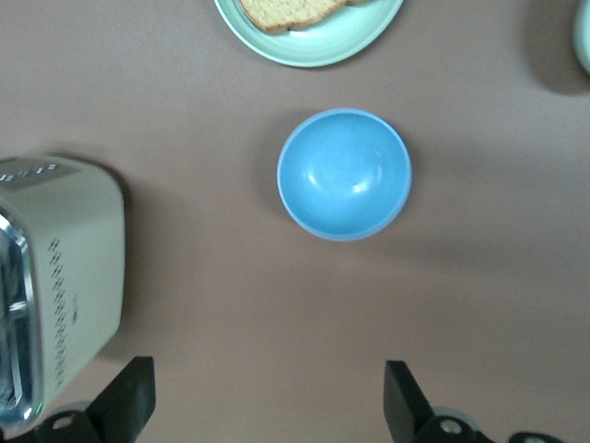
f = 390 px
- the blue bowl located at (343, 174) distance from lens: 442 millimetres.
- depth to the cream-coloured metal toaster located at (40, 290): 338 millimetres.
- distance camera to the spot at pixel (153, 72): 439 millimetres.
